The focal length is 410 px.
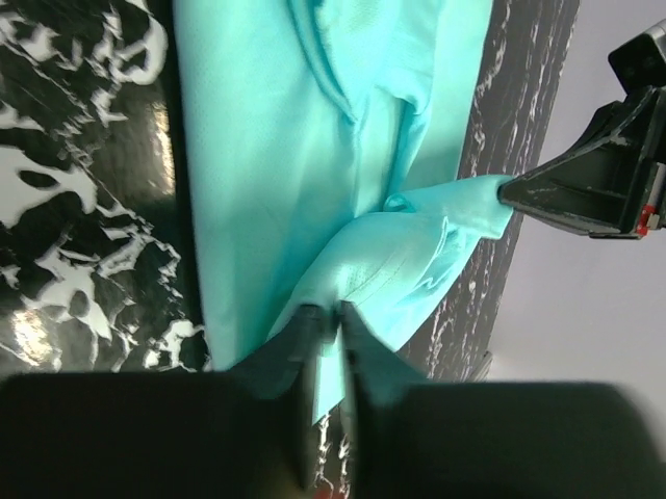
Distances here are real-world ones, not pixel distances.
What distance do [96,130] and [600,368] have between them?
798mm

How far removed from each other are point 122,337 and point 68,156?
0.224 ft

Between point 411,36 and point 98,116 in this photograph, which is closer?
point 98,116

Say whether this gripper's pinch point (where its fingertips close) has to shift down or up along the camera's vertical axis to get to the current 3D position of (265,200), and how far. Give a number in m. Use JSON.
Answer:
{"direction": "up", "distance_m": 0.042}

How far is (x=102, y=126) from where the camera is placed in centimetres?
12.2

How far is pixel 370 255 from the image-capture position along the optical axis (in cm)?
18.5

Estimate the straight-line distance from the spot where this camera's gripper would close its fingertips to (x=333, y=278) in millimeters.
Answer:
23

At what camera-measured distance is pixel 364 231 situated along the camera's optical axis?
0.658 feet

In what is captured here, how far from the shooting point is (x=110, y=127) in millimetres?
124

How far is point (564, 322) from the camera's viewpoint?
68.6 cm

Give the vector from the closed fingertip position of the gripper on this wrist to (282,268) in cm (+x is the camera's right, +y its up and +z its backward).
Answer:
(-2.3, 1.2, -4.8)

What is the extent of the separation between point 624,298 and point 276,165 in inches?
25.72

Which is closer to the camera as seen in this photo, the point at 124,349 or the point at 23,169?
the point at 23,169

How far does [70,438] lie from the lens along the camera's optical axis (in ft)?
0.101

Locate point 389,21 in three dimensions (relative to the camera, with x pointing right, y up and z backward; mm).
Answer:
(25, 105, -182)

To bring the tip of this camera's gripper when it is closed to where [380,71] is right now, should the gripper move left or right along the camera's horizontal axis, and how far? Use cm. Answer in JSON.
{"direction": "right", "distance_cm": 2.4}

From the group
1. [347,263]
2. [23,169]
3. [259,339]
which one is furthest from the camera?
[259,339]

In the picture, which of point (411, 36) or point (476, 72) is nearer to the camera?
point (411, 36)

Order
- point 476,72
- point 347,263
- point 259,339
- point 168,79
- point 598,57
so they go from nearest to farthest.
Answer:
point 168,79
point 347,263
point 259,339
point 476,72
point 598,57

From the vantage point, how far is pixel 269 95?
16.1 cm

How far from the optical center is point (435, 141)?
0.277m

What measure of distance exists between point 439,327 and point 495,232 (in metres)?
0.216

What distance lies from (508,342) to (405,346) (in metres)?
0.466

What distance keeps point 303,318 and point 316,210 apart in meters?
0.097

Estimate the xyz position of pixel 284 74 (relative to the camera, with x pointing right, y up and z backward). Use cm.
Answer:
(-2.0, 7.3, -16.4)

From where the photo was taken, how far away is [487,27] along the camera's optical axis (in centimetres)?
30.8

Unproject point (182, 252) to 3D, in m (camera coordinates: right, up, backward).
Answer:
(-0.060, 0.000, -0.160)
